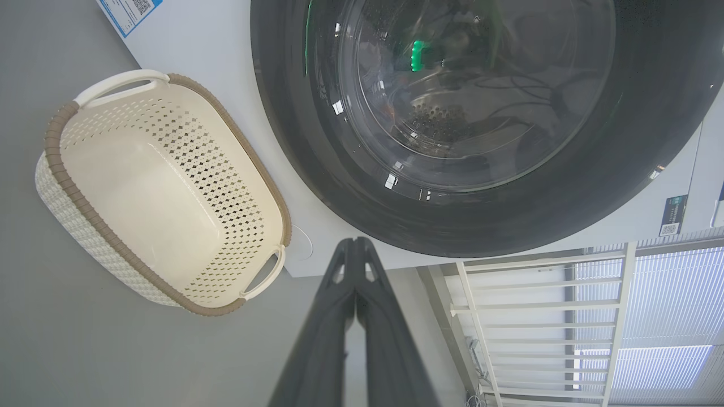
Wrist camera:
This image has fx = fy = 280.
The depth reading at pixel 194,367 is 0.416 m.
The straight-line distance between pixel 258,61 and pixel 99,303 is 0.359 m.
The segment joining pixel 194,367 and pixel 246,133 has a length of 0.372 m.
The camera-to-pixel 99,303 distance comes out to 0.331 m.
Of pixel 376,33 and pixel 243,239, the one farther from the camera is pixel 243,239.
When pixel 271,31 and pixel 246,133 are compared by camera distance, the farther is pixel 246,133.
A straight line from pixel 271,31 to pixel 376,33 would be 0.119 m long.
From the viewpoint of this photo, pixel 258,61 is 0.326 m away.
